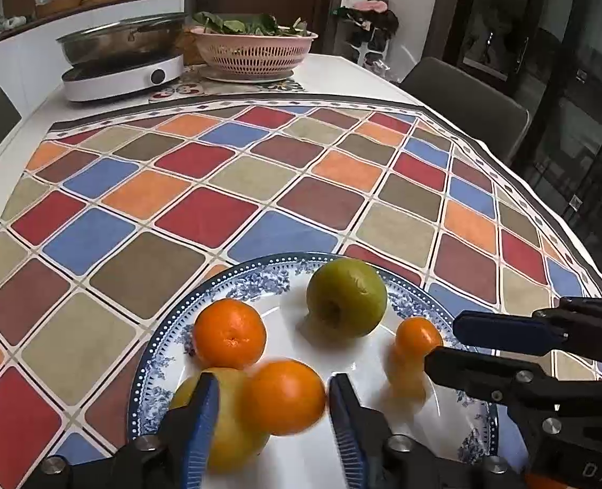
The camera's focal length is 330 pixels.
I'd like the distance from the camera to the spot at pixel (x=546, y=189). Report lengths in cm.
114.0 cm
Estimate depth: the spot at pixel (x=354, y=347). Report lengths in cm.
19.6 cm
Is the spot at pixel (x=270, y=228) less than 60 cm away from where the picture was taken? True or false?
true
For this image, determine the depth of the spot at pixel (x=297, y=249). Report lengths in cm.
25.6 cm
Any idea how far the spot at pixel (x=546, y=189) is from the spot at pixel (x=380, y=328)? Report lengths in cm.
143.0 cm
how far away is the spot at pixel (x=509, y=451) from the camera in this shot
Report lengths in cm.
15.5 cm
